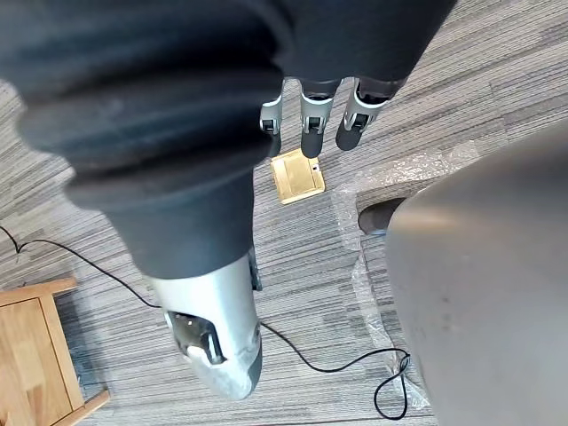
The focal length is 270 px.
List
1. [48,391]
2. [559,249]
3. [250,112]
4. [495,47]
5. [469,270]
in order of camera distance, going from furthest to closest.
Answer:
[48,391] → [495,47] → [469,270] → [559,249] → [250,112]

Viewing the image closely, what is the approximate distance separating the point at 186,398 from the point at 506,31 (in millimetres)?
1159

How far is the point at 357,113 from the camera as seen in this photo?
0.14 meters

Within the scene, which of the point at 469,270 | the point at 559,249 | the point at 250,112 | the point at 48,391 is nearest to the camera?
the point at 250,112

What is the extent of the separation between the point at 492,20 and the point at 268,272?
2.335 feet

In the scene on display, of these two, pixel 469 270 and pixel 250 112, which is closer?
pixel 250 112

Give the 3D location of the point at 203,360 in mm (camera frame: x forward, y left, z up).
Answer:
(62, 17, -32)

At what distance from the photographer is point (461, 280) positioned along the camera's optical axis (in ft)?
0.36

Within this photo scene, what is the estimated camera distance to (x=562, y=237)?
80mm

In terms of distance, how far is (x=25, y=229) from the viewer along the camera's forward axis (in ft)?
3.18

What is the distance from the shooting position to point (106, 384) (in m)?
0.86

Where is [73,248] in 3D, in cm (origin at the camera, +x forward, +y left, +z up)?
(87.8, 66.9, -8.8)

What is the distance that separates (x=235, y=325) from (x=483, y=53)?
28.38 inches

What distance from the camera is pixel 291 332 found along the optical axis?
66.9cm

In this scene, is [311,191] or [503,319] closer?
[503,319]

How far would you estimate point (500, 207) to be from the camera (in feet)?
0.32

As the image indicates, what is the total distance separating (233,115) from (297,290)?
2.103 feet

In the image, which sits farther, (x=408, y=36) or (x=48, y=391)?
(x=48, y=391)

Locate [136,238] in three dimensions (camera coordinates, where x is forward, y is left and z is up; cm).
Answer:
(4.9, 2.6, -0.3)

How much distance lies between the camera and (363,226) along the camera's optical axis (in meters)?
0.58

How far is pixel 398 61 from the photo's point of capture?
7.7 cm

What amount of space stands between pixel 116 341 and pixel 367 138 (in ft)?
3.05

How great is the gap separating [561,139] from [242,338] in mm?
120
